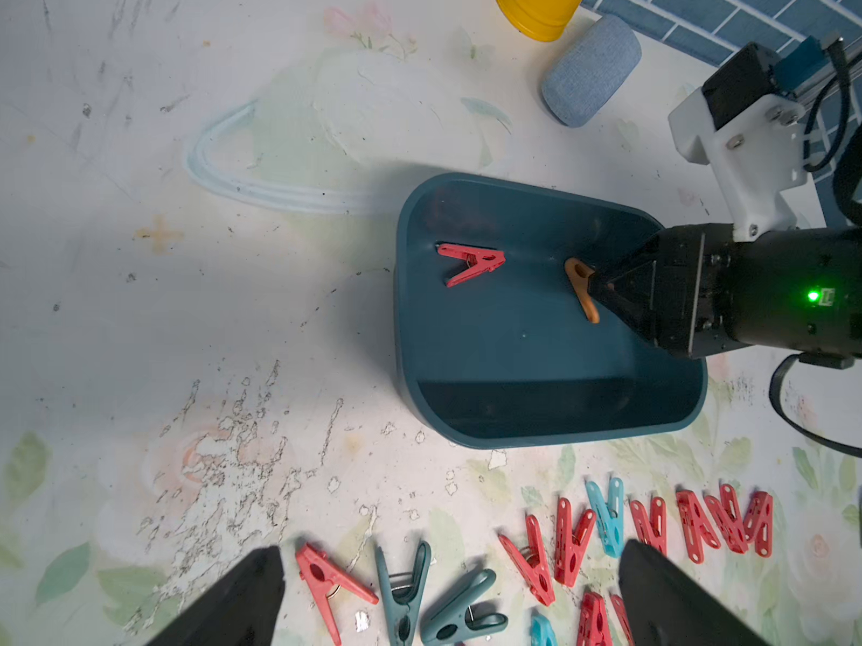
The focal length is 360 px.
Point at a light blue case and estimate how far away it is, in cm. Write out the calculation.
Location: (592, 68)
Edges: (569, 49), (614, 92)
Size in the image = sqrt((614 - 569)**2 + (92 - 49)**2) = 62 px
Physical size ~ 6.0 cm
Distance from the camera = focal length * physical size / size in the image = 360 * 6.0 / 62 = 34.8 cm
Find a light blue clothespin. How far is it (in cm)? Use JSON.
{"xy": [610, 514], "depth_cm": 29.4}
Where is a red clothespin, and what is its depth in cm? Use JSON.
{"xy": [319, 573], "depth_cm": 21.5}
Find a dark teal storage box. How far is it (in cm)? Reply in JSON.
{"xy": [510, 373], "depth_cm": 29.0}
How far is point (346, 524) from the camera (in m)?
0.230
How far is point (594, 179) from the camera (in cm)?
37.8
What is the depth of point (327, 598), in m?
0.216
